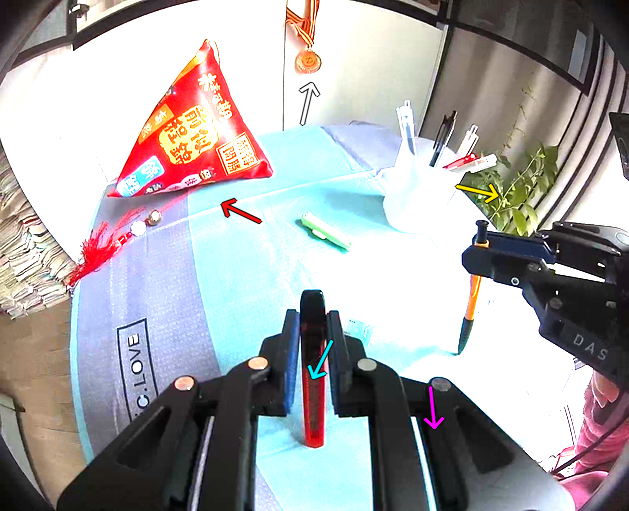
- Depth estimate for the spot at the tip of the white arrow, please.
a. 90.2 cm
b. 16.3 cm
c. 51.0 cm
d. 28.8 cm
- c
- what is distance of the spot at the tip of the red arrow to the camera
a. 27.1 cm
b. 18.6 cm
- a
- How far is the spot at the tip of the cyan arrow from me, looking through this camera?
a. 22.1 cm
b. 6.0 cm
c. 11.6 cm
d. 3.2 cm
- c
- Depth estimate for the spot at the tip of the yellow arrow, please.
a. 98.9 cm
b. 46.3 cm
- b
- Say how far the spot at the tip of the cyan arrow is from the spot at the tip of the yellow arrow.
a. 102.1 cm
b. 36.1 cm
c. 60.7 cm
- c
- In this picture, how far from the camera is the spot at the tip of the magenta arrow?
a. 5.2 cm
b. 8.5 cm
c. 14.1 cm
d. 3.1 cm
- a
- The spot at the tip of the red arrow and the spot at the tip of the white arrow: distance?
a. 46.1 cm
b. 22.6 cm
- a
